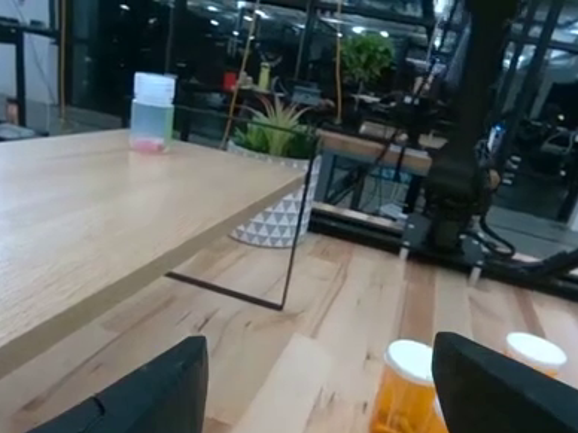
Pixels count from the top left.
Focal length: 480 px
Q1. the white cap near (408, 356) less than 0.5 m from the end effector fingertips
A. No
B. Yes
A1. B.

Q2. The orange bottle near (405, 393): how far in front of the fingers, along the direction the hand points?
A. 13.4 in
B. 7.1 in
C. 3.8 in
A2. B.

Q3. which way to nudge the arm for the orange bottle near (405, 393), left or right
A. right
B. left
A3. A.

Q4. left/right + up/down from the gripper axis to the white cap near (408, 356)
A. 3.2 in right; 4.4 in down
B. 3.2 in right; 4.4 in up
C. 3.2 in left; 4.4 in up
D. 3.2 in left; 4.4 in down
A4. A.

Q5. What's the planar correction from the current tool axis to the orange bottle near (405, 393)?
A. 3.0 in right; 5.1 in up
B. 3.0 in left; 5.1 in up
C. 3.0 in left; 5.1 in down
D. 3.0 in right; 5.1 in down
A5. D.

